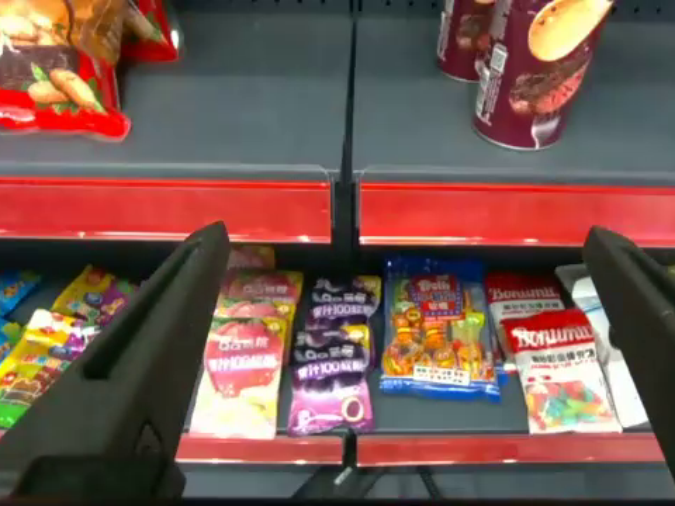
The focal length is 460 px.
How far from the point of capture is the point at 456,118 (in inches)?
13.36

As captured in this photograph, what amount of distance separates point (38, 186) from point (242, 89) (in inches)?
6.53

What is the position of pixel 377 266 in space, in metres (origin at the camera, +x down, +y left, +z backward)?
(0.023, -0.068, -0.760)

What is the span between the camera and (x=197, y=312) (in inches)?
4.16

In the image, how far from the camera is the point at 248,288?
0.736 metres

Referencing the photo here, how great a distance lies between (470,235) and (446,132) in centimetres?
8.2

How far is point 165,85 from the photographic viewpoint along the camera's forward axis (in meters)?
0.404

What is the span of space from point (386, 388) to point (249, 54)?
43.4cm

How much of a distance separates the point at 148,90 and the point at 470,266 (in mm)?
529

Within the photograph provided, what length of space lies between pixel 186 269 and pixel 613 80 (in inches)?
16.19

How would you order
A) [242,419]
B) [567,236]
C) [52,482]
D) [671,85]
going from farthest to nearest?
1. [242,419]
2. [671,85]
3. [567,236]
4. [52,482]

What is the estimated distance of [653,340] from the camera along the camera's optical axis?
0.090m

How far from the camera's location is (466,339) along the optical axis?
2.112 ft

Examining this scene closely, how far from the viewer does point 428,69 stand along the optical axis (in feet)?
1.314

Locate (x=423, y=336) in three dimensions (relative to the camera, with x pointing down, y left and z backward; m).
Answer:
(0.120, -0.124, -0.648)

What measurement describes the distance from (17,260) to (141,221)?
0.699m

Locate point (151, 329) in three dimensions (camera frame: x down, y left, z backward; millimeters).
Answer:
(15, 36, -91)

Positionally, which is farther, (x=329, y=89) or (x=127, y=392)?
(x=329, y=89)

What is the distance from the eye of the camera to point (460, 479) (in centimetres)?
91.5

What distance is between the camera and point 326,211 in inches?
11.61

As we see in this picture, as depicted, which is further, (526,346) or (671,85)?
(526,346)

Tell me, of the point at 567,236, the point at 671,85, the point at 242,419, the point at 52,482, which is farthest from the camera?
the point at 242,419
